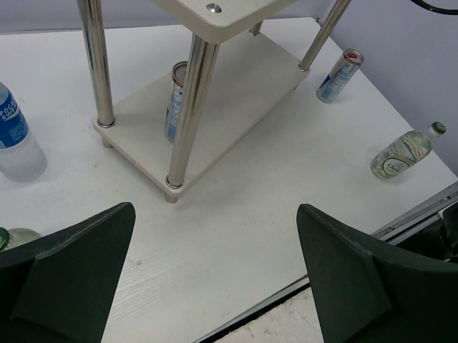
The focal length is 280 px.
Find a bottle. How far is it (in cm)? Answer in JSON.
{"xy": [412, 146], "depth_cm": 56.6}
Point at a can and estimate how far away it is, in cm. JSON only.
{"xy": [351, 61], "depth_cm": 64.0}
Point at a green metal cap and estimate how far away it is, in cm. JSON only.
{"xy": [439, 128], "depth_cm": 52.9}
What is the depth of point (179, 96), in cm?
38.6
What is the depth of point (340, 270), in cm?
9.3
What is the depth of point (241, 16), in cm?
21.4
